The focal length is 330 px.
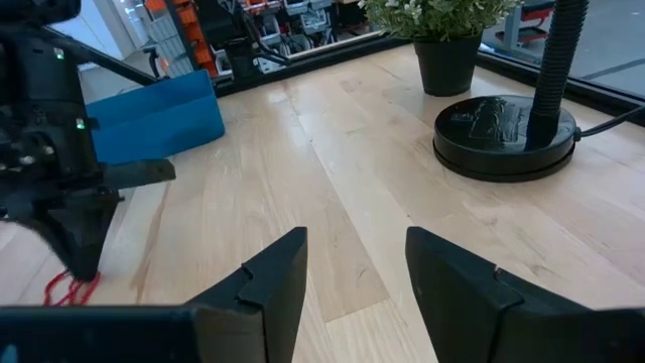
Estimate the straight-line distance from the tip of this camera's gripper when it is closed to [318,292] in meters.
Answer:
0.140

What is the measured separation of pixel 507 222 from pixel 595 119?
186mm

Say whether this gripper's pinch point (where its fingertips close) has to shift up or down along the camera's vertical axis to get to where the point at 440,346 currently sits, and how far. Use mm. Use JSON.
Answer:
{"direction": "down", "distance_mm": 23}

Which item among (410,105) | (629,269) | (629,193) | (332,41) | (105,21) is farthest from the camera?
(105,21)

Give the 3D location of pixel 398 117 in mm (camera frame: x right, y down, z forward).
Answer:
(98, -87, 430)

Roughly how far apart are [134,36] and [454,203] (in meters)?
5.716

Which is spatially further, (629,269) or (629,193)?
(629,193)

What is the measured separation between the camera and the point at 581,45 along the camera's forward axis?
2.603m

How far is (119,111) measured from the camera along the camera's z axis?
1.852 ft

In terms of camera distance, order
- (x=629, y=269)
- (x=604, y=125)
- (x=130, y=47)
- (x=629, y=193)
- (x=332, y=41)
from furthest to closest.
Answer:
1. (x=130, y=47)
2. (x=332, y=41)
3. (x=604, y=125)
4. (x=629, y=193)
5. (x=629, y=269)

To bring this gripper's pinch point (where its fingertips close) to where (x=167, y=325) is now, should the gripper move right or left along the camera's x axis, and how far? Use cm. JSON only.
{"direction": "left", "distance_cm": 2.7}

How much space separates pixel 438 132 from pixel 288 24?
2.027 meters

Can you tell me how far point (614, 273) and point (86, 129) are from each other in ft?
1.345

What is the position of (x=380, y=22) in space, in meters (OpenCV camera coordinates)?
(0.070, -0.200, 0.404)

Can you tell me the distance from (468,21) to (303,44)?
197.4cm

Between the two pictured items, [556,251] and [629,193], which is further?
[629,193]

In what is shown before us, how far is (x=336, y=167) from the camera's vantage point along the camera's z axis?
1.193ft

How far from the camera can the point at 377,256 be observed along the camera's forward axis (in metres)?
0.251

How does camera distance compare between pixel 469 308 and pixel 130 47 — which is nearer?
pixel 469 308

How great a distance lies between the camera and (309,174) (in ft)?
1.192

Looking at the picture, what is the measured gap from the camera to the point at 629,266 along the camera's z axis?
20.3 cm

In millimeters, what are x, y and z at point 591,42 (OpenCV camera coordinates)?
(2157, -1136, 2614)

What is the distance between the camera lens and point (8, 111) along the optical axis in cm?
25.1

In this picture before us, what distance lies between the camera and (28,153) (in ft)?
0.805

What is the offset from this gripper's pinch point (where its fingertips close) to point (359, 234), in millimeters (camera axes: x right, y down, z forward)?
(19, 24, 165)

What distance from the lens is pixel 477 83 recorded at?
46.6 centimetres

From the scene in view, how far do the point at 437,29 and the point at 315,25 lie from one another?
1897mm
